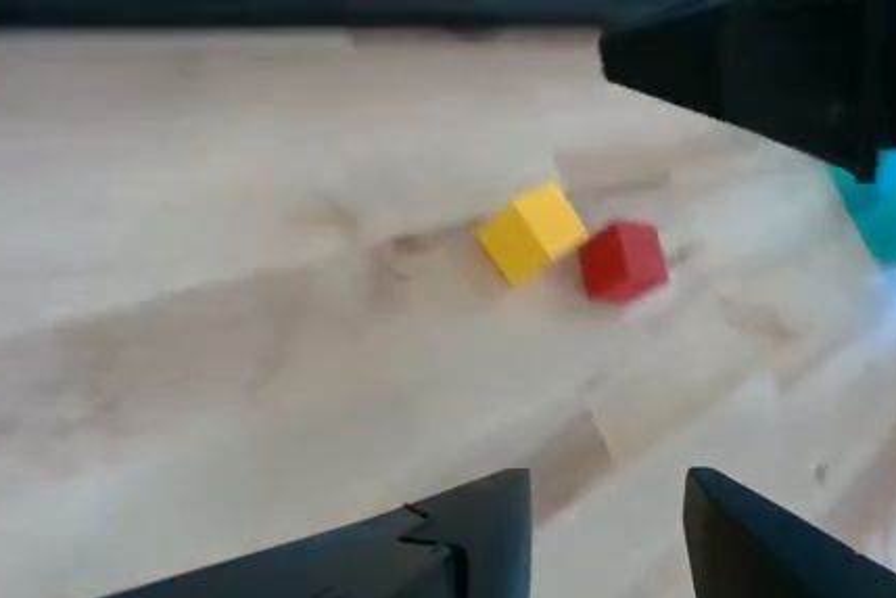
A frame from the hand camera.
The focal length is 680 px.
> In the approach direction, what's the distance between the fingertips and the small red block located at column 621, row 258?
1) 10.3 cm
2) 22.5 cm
2
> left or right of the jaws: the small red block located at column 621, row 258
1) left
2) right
2
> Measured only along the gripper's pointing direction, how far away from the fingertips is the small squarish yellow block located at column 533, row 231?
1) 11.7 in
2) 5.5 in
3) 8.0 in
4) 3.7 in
3
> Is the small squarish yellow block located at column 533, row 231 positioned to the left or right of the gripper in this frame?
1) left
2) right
1
